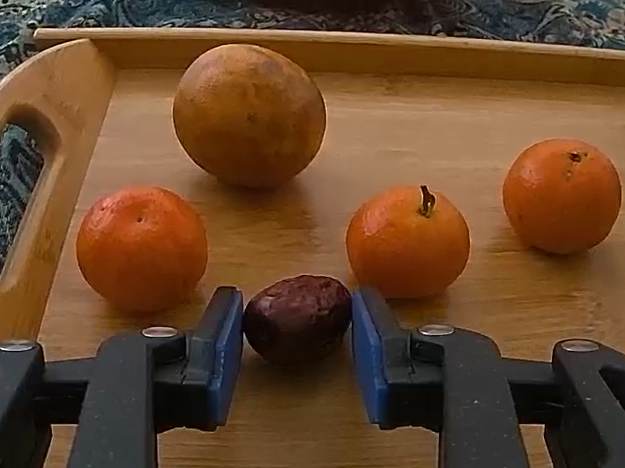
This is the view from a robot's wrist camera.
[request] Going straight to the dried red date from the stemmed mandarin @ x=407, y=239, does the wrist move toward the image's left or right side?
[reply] left
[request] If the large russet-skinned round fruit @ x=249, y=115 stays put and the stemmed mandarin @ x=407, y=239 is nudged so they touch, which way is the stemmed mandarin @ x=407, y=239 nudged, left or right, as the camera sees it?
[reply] left
